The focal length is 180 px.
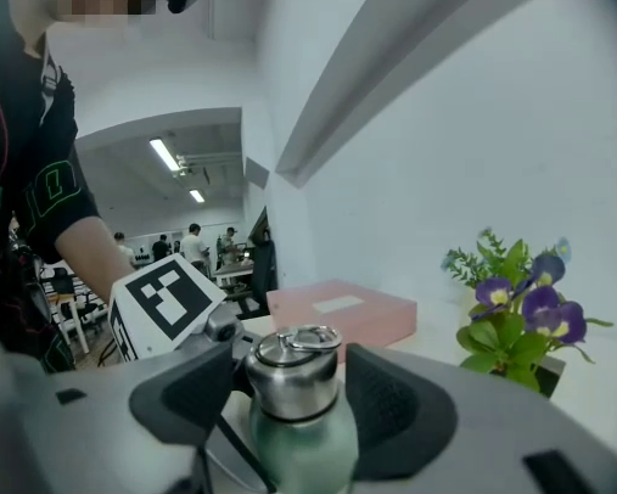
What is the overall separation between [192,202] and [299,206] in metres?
4.044

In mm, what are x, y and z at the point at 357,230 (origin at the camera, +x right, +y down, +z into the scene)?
(197, -67, 738)

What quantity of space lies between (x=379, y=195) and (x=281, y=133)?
71.1 cm

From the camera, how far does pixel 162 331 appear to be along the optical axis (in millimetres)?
91

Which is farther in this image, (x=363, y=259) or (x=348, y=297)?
(x=363, y=259)

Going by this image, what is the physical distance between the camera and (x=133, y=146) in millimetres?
2085

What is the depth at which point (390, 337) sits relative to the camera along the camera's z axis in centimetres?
28.8

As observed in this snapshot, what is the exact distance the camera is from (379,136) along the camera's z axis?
0.535m

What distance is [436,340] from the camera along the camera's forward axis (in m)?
0.271

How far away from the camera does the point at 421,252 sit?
1.551 ft

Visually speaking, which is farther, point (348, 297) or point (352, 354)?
point (348, 297)

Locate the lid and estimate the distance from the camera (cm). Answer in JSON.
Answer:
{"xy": [293, 374], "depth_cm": 7.8}

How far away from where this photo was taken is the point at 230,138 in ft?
9.157

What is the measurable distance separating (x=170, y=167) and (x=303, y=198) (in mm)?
3298

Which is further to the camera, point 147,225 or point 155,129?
point 147,225

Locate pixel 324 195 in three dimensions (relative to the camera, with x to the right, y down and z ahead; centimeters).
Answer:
(8.5, -27.1, 95.1)

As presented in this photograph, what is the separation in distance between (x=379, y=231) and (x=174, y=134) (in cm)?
336.8

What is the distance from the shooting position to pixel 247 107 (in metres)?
1.243
